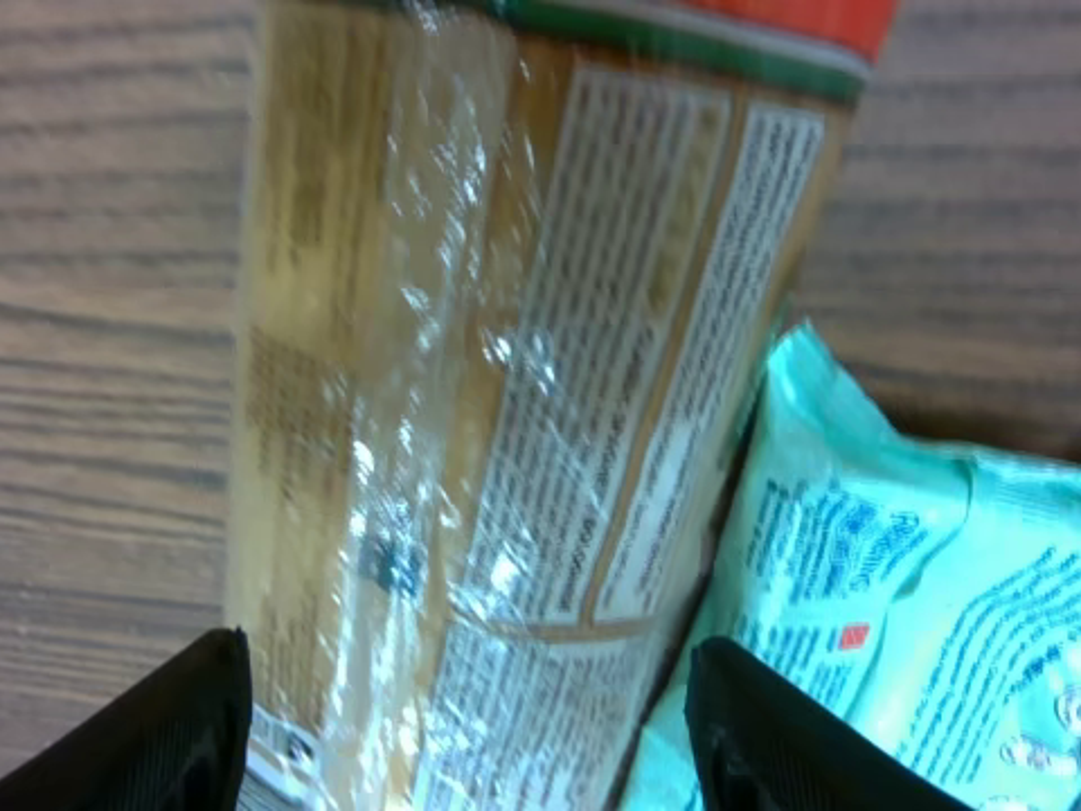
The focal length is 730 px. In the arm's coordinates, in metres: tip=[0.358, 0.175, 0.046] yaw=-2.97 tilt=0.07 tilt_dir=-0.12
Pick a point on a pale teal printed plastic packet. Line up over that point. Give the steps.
Pale teal printed plastic packet: at (960, 582)
Spot straight below the gripper: (481, 600)
Error right in the image ~ 0.074 m
Error up in the image ~ -0.001 m
Image right, in the arm's axes = (cos(yaw), sin(yaw)) = (cos(-2.97), sin(-2.97)) = (-0.985, -0.171)
Image up, in the arm's axes = (-sin(yaw), cos(yaw)) = (0.171, -0.985)
Move = error right * image right + error up * image up = 0.074 * (-0.985, -0.171) + (-0.001) * (0.171, -0.985) = (-0.073, -0.012) m
Target = tip + move = (0.358, 0.175) + (-0.073, -0.012) = (0.285, 0.163) m
Length of the move = sqrt((-0.073)**2 + (-0.012)**2) = 0.074 m
Already lined up (within 0.02 m)? 0.074 >= 0.02, so no
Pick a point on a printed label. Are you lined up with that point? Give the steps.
Printed label: at (784, 131)
Spot straight below the gripper: (481, 600)
Error right in the image ~ 0.034 m
Error up in the image ~ 0.065 m
Image right, in the arm's axes = (cos(yaw), sin(yaw)) = (cos(-2.97), sin(-2.97)) = (-0.985, -0.171)
Image up, in the arm's axes = (-sin(yaw), cos(yaw)) = (0.171, -0.985)
Move = error right * image right + error up * image up = 0.034 * (-0.985, -0.171) + 0.065 * (0.171, -0.985) = (-0.022, -0.070) m
Target = tip + move = (0.358, 0.175) + (-0.022, -0.070) = (0.336, 0.105) m
Length of the move = sqrt((-0.022)**2 + (-0.070)**2) = 0.073 m
Lined up (within 0.02 m)? 0.073 >= 0.02, so no
